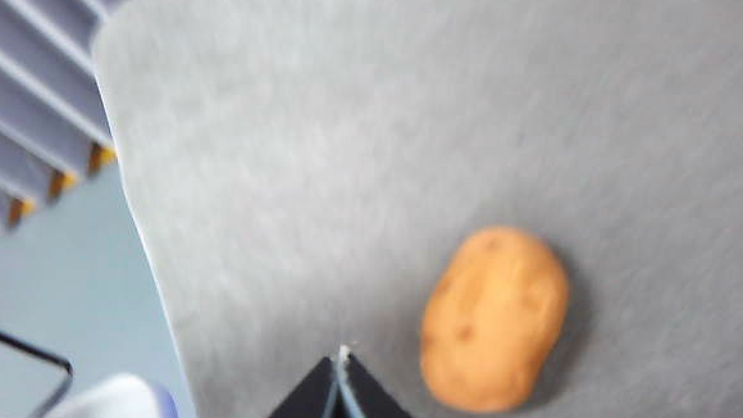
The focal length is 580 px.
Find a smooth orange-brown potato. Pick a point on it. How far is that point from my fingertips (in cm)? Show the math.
Where the fingertips would meet: pixel (342, 368), depth ≈ 13.4 cm
Smooth orange-brown potato: pixel (496, 307), depth ≈ 25.6 cm
Ahead = object depth - fingertip depth = 25.6 - 13.4 = 12.2 cm
Right of the fingertips ≈ 6.8 cm
Down from the fingertips ≈ -0.4 cm
Straight-line distance = √(ahead² + right² + down²) = √(12.2² + 6.8² + (-0.4)²) = 14.0 cm
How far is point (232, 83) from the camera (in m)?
0.438
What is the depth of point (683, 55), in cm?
32.0
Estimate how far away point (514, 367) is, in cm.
25.4
